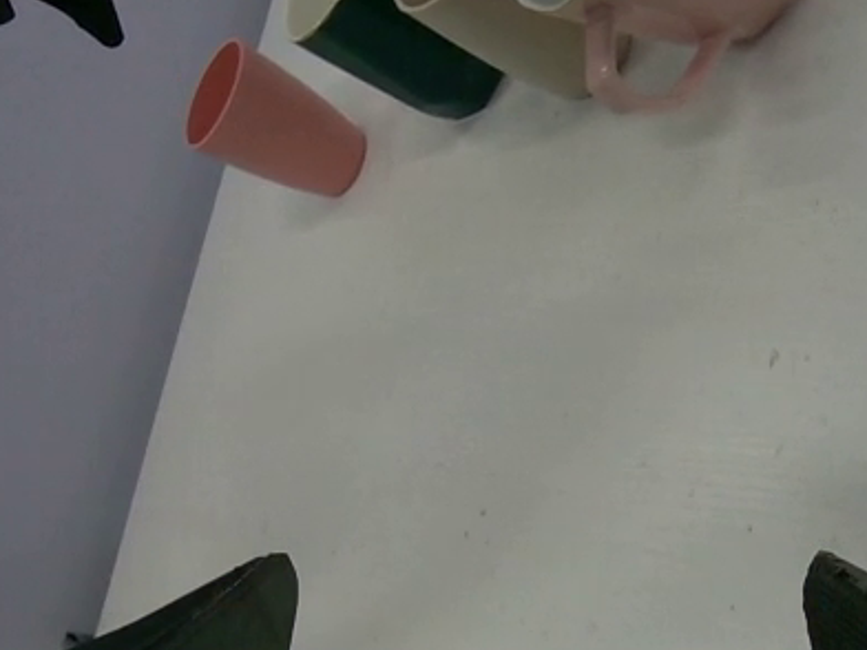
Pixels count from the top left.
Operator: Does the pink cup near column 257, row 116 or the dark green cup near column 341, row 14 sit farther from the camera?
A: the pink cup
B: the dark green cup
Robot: A
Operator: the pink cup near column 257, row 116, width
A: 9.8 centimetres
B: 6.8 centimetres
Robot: B
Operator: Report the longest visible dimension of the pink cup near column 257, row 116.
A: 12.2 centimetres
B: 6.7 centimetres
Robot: A
